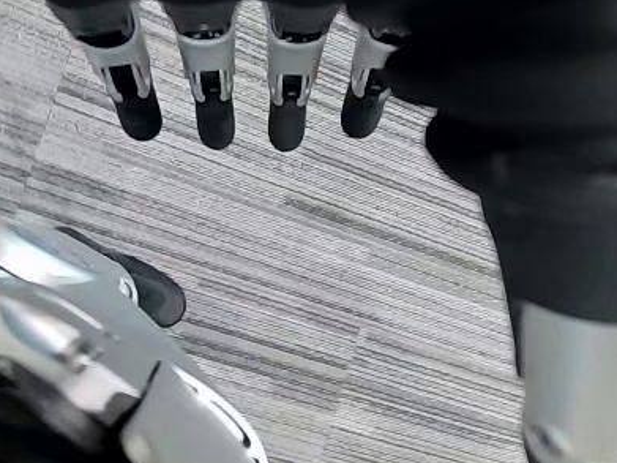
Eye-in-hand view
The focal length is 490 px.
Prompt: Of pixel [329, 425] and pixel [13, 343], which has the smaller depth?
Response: Pixel [13, 343]

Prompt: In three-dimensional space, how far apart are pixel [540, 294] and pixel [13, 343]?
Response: Around 5.0 inches

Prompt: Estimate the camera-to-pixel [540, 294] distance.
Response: Around 2.7 inches

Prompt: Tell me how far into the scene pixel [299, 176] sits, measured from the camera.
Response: Around 25.2 inches

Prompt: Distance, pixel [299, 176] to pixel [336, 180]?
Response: Around 2.0 inches

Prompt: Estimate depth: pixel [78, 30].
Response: Around 4.8 inches

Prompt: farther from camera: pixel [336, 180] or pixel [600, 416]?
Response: Pixel [336, 180]

